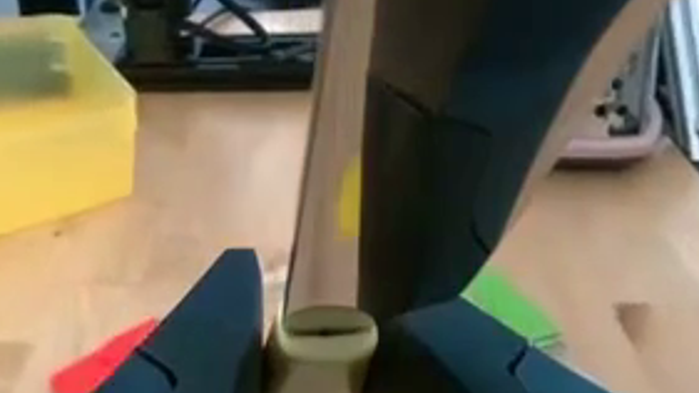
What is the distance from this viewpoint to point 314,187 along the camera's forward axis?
0.282 feet

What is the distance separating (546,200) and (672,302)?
100 millimetres

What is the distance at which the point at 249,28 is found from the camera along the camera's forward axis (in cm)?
71.4

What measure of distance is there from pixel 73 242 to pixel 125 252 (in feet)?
0.111

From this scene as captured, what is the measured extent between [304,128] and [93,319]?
0.240 metres

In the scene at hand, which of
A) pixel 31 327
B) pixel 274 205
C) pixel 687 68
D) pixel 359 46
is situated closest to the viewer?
pixel 359 46

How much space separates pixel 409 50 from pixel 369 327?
0.106 ft

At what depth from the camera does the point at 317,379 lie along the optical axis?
9.4 cm

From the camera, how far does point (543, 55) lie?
79 mm

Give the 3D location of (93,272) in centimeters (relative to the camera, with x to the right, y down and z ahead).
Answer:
(-14.2, 4.2, 43.4)

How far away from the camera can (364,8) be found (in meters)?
0.076

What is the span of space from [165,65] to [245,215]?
0.210 metres

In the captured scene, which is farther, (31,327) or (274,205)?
(274,205)

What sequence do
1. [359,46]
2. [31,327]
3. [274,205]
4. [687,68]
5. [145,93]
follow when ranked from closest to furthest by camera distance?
1. [359,46]
2. [31,327]
3. [274,205]
4. [687,68]
5. [145,93]

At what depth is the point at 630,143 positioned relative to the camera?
53.4 cm

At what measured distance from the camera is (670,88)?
1.889ft

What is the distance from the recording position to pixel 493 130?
8.3cm

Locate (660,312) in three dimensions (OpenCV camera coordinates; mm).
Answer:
(149, 55, 427)

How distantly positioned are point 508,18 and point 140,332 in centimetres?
34.6

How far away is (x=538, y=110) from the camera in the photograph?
3.28 inches

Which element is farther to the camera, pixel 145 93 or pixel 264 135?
pixel 145 93

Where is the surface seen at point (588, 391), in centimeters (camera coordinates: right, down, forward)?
(1.9, 1.6, 7.2)

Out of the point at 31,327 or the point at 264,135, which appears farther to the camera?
the point at 264,135
